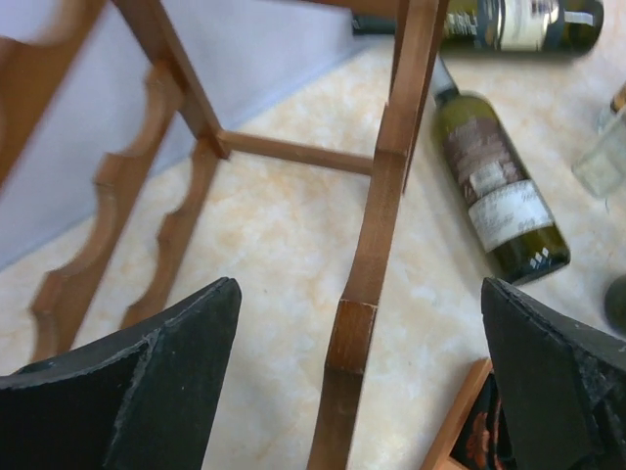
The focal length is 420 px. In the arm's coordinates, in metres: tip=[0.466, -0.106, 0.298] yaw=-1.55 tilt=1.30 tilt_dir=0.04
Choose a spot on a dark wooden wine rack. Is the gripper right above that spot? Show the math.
Dark wooden wine rack: pixel (16, 72)
Where the gripper would land: (361, 304)
Gap right in the image ≈ -0.184 m
Gap up in the image ≈ 0.125 m
Image right, in the arm's axes = (cos(yaw), sin(yaw)) = (cos(-1.55), sin(-1.55)) = (0.021, -1.000)
Image up, in the arm's axes = (-sin(yaw), cos(yaw)) = (1.000, 0.021)
Move = gap right × image right + gap up × image up = -0.184 × (0.021, -1.000) + 0.125 × (1.000, 0.021) = (0.121, 0.187) m
Goal = tip + move = (0.466, -0.106) + (0.121, 0.187) = (0.587, 0.081) m
Distance to move = √(0.121² + 0.187²) = 0.223 m
Lined up (within 0.02 m)? 0.223 ≥ 0.02, so no
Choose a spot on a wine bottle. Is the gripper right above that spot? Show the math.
Wine bottle: pixel (526, 249)
Where the gripper would land: (361, 304)
Gap right in the image ≈ 0.138 m
Gap up in the image ≈ 0.101 m
Image right, in the arm's axes = (cos(yaw), sin(yaw)) = (cos(-1.55), sin(-1.55)) = (0.021, -1.000)
Image up, in the arm's axes = (-sin(yaw), cos(yaw)) = (1.000, 0.021)
Move = gap right × image right + gap up × image up = 0.138 × (0.021, -1.000) + 0.101 × (1.000, 0.021) = (0.104, -0.136) m
Goal = tip + move = (0.466, -0.106) + (0.104, -0.136) = (0.570, -0.242) m
Distance to move = √(0.104² + (-0.136)²) = 0.171 m
Lined up (within 0.02 m)? 0.171 ≥ 0.02, so no
